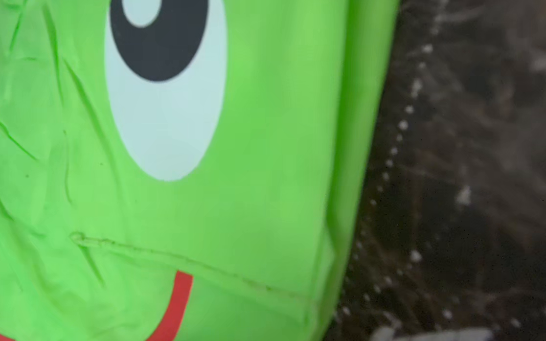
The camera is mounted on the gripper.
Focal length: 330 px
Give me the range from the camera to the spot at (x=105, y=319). Approximately 10.0 centimetres.
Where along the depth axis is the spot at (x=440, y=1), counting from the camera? The spot at (x=440, y=1) sits about 8.6 centimetres away.
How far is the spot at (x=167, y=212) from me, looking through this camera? Estimated at 9.4 centimetres.
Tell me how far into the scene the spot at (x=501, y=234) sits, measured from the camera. It's roughly 8.2 centimetres from the lens.
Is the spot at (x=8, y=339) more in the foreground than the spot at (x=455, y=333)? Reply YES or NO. NO.
